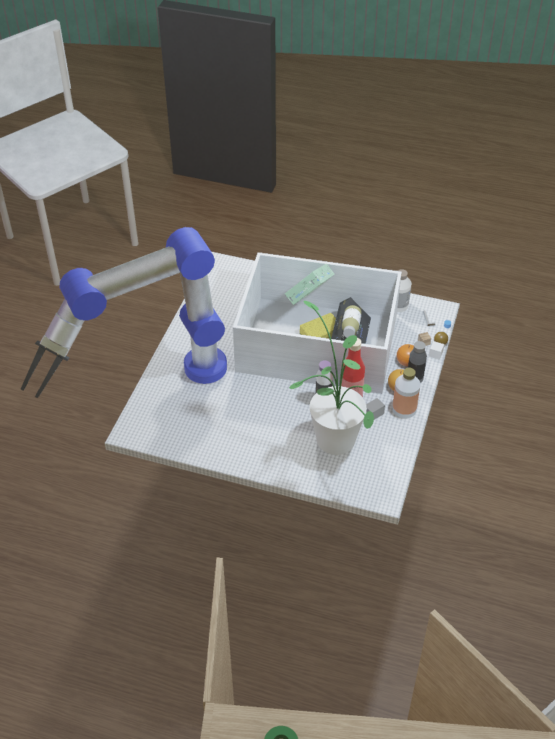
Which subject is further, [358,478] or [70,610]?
[70,610]

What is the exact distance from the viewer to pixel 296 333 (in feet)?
9.340

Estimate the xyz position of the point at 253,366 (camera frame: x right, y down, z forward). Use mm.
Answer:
(-65, -7, 2721)

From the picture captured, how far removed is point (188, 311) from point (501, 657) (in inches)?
55.50

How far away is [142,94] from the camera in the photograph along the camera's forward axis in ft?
16.644

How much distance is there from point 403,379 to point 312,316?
43.1 cm

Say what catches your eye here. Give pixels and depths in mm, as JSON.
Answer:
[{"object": "bottle", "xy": [351, 320], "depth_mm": 2675}]

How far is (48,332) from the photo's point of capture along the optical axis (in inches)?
97.21

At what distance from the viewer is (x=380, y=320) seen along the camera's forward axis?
287.9 cm

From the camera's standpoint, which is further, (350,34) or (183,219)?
(350,34)

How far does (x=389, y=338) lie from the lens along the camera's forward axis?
8.644ft

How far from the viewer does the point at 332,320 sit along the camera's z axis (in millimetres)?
2827

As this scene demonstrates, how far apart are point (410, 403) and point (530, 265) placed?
1828 millimetres

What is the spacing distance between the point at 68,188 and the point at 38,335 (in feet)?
3.036

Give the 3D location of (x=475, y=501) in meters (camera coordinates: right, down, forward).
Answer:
(0.661, 0.439, 3.398)

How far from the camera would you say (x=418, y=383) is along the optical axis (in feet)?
8.456

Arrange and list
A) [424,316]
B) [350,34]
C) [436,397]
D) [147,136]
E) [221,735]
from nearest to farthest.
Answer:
[221,735] < [424,316] < [436,397] < [147,136] < [350,34]

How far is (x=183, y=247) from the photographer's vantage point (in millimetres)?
2406
